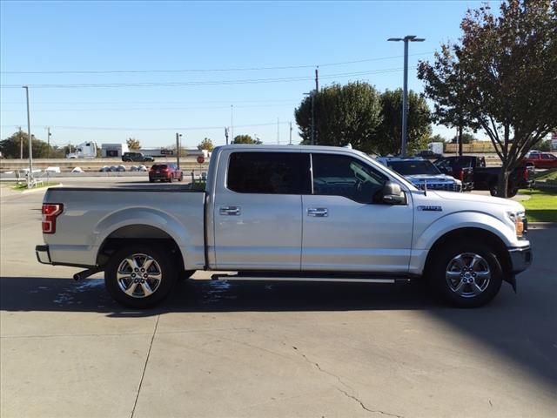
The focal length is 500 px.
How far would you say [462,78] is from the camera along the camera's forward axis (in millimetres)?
15586

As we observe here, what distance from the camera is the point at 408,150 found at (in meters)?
49.7

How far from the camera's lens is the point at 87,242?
5801mm

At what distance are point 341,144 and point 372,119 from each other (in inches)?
144

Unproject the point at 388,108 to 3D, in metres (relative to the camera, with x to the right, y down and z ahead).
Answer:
(10.74, -9.81, 48.56)

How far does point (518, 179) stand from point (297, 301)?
1880cm

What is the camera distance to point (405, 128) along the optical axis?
27906 mm

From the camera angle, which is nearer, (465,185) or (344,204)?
(344,204)

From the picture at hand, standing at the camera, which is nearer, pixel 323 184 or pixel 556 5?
pixel 323 184

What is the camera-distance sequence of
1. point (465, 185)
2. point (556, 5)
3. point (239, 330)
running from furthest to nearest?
point (465, 185), point (556, 5), point (239, 330)

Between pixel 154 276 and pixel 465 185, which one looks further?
pixel 465 185

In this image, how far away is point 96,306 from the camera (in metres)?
6.13

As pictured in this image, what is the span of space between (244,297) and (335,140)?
4078 cm

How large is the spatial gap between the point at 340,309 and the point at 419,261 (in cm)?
108

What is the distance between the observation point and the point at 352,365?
14.0 feet

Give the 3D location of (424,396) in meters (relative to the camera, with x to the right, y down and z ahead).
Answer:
(1.08, 1.39, 3.70)

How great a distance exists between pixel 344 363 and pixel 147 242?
9.22 feet

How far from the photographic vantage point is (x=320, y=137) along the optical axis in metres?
48.4

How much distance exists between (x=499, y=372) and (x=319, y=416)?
170 centimetres

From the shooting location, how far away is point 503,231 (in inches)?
226

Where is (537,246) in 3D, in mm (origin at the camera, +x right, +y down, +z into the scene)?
(5303, 758, 10195)

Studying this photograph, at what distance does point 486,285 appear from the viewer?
19.0 ft

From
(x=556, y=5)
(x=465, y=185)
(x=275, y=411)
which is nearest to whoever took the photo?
(x=275, y=411)
